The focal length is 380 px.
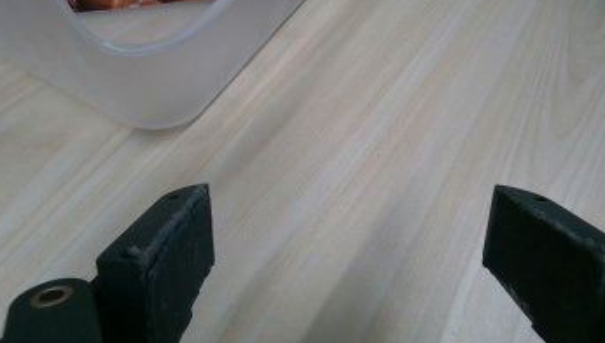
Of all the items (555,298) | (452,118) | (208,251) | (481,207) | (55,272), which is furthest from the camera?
(452,118)

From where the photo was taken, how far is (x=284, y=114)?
0.17m

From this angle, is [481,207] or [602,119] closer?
[481,207]

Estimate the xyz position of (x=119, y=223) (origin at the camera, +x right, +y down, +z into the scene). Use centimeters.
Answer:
(-6.5, 1.8, 13.6)

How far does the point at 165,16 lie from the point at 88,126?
66mm

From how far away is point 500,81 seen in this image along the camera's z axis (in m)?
0.19

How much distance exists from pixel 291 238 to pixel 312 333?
0.03 m

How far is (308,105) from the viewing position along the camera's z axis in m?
0.17

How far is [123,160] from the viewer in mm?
148

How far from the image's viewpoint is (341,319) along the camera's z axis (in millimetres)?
127

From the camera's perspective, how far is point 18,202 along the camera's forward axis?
13.6cm

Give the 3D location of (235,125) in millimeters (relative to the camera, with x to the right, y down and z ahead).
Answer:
(-28, -19, 161)

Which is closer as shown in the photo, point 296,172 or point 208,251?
point 208,251

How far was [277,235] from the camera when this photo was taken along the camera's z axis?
0.457 ft

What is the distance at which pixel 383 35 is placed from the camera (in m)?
0.20

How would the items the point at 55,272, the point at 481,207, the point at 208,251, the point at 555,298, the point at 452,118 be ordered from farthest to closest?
the point at 452,118 → the point at 481,207 → the point at 55,272 → the point at 208,251 → the point at 555,298

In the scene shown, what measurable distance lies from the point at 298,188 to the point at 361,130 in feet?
0.13

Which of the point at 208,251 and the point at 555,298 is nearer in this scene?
the point at 555,298

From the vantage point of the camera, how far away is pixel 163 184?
145 mm

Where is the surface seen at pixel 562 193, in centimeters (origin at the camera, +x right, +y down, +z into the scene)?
(11.3, 0.9, 16.0)

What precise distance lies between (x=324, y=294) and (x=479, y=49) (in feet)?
0.51

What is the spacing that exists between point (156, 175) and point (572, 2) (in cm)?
26.0

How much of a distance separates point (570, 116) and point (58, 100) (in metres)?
0.23
